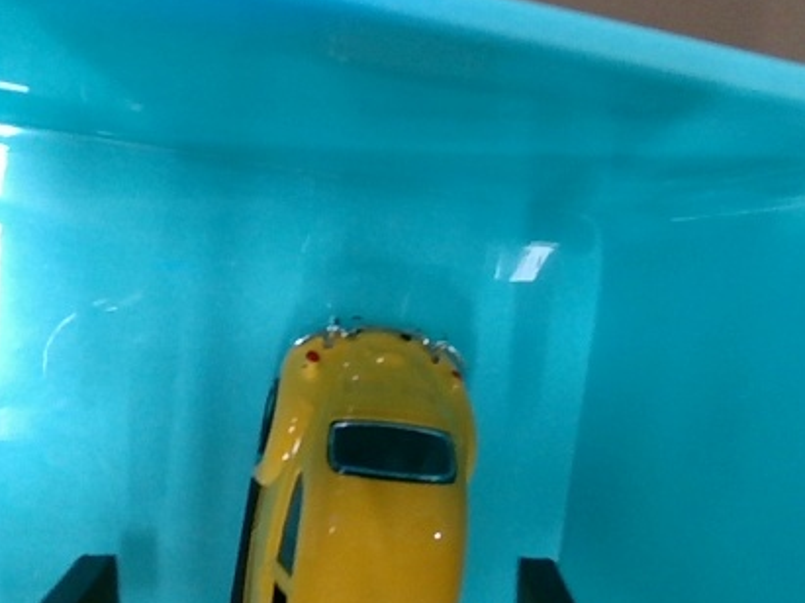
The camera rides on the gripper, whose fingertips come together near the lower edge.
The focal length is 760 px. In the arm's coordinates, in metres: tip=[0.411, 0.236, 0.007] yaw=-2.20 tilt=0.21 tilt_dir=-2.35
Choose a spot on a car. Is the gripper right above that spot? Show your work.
Car: pixel (351, 568)
Where the gripper would land: (318, 581)
Error right in the image ~ 0.004 m
Error up in the image ~ 0.012 m
Image right, in the arm's axes = (cos(yaw), sin(yaw)) = (cos(-2.20), sin(-2.20)) = (-0.589, -0.808)
Image up, in the arm's axes = (-sin(yaw), cos(yaw)) = (0.808, -0.589)
Move = error right * image right + error up * image up = 0.004 * (-0.589, -0.808) + 0.012 * (0.808, -0.589) = (0.007, -0.010) m
Goal = tip + move = (0.411, 0.236) + (0.007, -0.010) = (0.418, 0.226) m
Length of the move = sqrt(0.007**2 + (-0.010)**2) = 0.012 m
Lined up (within 0.02 m)? 0.012 < 0.02, so yes
